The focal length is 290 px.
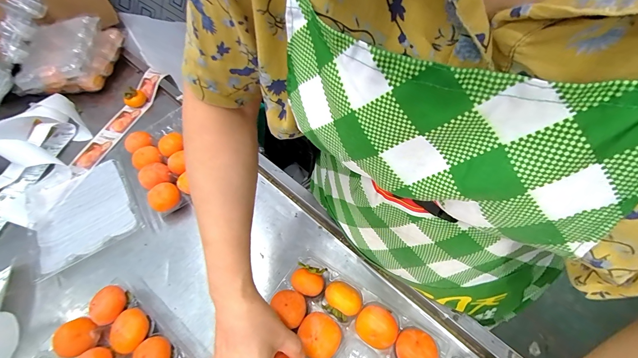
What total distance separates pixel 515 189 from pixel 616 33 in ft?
0.260

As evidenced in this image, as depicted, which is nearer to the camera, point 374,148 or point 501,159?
point 501,159

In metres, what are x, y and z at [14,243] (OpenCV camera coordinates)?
(-0.528, 0.112, 0.501)

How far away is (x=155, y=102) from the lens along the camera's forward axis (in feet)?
2.289

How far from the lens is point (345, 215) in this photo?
35.2 centimetres

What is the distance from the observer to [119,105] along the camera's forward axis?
0.733m

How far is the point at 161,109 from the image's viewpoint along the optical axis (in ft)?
2.307

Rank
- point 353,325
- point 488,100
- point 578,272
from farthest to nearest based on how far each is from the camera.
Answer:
point 353,325 → point 578,272 → point 488,100

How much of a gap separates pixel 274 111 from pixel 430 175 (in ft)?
0.497

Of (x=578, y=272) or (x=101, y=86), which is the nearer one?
(x=578, y=272)

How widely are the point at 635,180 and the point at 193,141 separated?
31.7 cm

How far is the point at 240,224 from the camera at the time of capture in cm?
29.8

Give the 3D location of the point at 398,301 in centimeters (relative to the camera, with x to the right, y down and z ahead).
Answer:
(11.3, 17.4, 41.0)

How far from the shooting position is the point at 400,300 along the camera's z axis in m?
0.411

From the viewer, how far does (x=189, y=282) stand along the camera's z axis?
0.446m

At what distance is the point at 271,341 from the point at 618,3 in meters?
0.330

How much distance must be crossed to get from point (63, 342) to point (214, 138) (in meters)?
0.347

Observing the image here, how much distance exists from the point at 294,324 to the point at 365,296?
10.0 cm

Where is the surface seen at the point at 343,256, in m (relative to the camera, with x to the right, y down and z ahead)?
(0.038, 0.121, 0.451)

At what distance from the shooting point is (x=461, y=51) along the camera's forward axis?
0.161m

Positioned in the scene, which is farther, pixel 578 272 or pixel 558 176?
pixel 578 272

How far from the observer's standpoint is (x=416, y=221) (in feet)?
0.848

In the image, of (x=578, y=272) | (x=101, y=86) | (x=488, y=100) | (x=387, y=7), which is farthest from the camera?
(x=101, y=86)
